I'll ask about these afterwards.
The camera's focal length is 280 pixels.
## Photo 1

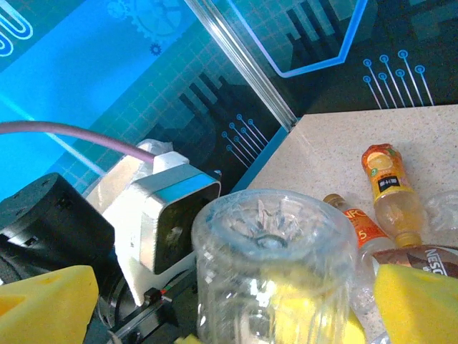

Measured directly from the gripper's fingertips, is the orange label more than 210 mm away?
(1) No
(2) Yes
(2)
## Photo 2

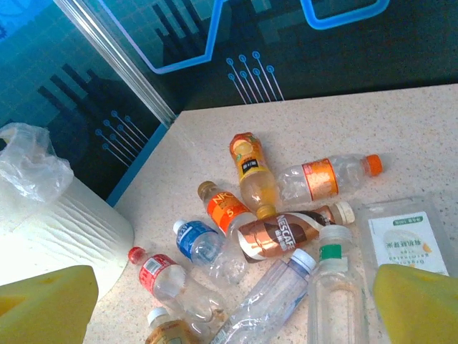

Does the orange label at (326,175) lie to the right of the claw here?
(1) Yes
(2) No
(1)
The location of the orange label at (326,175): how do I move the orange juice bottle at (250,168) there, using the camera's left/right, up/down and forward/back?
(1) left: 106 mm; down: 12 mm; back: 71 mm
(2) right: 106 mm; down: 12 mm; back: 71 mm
(2)
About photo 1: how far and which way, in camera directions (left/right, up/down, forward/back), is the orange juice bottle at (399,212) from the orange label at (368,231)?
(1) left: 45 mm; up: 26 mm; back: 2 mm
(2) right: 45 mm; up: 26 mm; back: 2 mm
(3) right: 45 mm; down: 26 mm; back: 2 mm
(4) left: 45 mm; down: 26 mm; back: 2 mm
(2)
